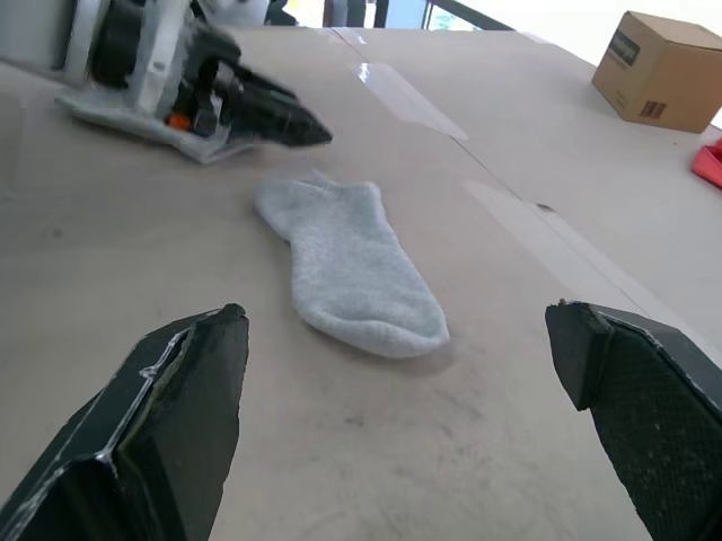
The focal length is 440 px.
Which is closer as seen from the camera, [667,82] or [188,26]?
[188,26]

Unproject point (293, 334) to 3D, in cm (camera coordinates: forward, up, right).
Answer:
(22.4, -3.3, -3.4)

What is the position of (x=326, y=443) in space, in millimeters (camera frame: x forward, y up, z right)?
(184, -73, -14)

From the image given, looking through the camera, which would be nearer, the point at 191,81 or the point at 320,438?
the point at 320,438

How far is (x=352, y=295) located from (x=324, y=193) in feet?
0.345

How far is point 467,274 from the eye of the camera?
0.277m

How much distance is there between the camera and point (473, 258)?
0.290 meters

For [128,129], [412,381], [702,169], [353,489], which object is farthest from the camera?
[702,169]

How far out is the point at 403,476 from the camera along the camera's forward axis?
178 millimetres

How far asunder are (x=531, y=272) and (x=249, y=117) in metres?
0.222

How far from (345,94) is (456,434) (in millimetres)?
389

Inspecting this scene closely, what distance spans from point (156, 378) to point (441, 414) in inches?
6.30

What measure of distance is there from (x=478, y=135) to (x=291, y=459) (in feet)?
1.209

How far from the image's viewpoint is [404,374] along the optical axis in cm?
21.5

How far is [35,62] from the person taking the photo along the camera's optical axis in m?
0.237

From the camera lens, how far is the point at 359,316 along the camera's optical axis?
0.765ft

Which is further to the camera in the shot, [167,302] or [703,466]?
[167,302]

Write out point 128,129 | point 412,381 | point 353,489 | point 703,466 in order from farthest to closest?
point 128,129 → point 412,381 → point 353,489 → point 703,466

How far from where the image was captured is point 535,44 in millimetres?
751

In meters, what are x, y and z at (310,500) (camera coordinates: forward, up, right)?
(0.166, -0.088, -0.019)

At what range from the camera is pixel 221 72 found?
0.943 feet

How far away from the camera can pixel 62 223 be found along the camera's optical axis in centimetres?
26.2

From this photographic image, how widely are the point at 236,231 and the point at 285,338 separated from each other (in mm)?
91
